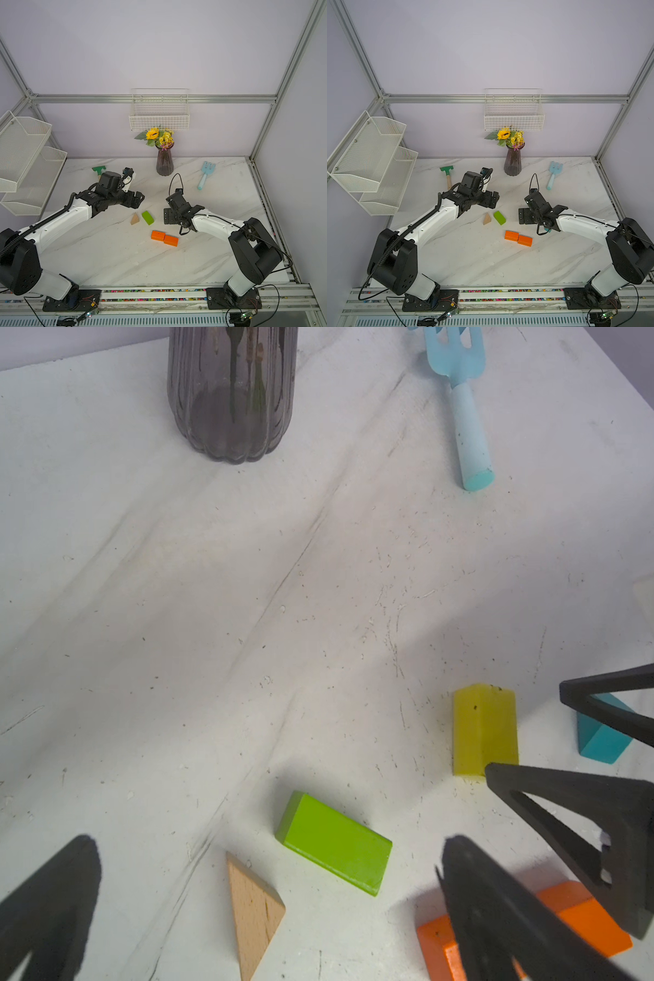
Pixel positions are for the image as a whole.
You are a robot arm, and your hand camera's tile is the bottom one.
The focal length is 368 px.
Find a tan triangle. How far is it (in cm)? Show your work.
Position in the image: (253, 910)
Opposite edges: (233, 917), (286, 910)
Apparent span = sqrt((286 - 233)^2 + (917 - 910)^2) = 53 px
True span: about 2.8 cm
Distance = focal length * true span / apparent span = 368 * 2.8 / 53 = 19.4 cm
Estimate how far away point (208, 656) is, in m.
0.263
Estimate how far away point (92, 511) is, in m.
0.282
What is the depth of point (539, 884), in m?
0.254
